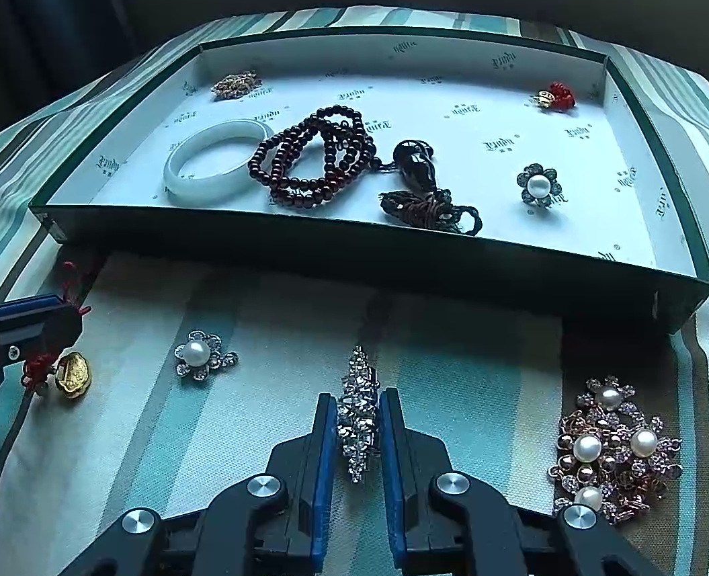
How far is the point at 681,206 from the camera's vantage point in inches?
5.24

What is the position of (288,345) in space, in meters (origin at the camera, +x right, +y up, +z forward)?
(-0.024, -0.021, 0.150)

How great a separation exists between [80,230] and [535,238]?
0.226m

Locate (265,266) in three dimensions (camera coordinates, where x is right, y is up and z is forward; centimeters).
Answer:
(-3.7, 0.9, 16.8)

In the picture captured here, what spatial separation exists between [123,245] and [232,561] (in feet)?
0.573

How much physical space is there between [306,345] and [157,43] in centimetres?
99.8

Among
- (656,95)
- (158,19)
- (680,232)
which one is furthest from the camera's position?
(158,19)

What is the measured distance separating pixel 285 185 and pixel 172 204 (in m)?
0.074

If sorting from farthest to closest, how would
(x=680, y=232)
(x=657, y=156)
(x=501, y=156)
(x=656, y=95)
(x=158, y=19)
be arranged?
(x=158, y=19), (x=656, y=95), (x=501, y=156), (x=657, y=156), (x=680, y=232)

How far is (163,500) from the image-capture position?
0.118m

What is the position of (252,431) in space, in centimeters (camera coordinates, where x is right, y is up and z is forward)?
(-3.5, -4.9, 13.1)

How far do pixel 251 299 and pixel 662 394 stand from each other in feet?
0.547

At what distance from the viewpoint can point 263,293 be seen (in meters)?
0.166

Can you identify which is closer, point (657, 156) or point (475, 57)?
point (657, 156)

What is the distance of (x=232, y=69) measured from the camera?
30.4cm

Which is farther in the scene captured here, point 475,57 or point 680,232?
point 475,57

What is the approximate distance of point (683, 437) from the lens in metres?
0.106

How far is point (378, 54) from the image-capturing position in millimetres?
273

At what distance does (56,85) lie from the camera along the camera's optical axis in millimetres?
627

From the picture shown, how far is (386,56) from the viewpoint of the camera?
27.3 centimetres

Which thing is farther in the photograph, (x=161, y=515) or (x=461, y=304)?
(x=461, y=304)

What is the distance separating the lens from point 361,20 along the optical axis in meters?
0.393
